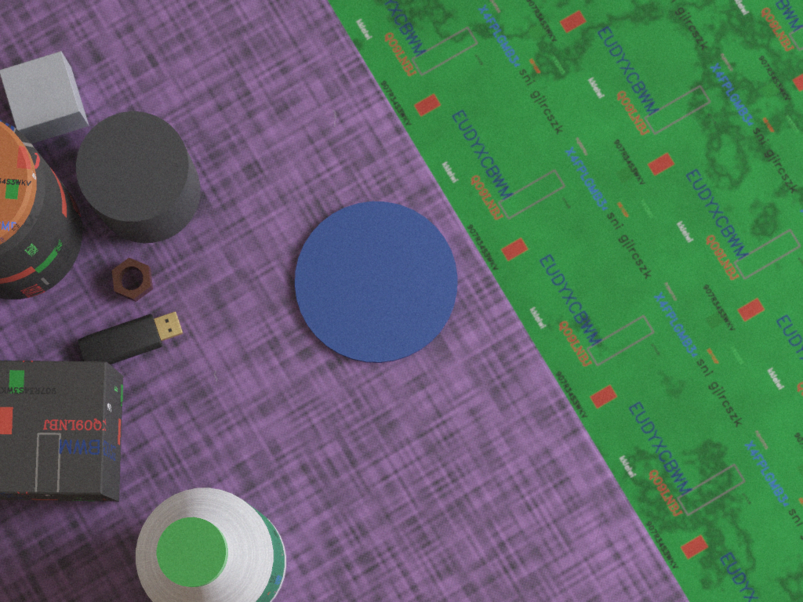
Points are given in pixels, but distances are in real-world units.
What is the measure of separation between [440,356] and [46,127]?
0.779ft

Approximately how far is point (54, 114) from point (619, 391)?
96.1 centimetres

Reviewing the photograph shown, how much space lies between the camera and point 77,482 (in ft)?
3.430

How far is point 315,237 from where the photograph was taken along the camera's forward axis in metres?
1.125

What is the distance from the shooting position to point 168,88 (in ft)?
3.743

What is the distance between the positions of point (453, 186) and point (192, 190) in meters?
0.914

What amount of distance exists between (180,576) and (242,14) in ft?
1.160

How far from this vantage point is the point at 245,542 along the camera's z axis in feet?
3.150

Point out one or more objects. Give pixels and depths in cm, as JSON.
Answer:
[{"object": "block", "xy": [44, 97], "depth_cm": 110.6}, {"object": "bottle", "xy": [209, 550], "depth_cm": 92.3}]

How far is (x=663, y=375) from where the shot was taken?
197.1 cm

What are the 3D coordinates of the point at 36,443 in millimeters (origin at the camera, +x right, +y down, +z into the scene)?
(-179, 70, 1048)

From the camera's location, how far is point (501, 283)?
1.984 m

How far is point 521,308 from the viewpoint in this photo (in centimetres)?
198.0

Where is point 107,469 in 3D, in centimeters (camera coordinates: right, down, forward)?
(-14.6, 8.4, 106.1)

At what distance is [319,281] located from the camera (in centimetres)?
112.1

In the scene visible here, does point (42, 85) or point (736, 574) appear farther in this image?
point (736, 574)

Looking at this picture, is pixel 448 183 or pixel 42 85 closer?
pixel 42 85
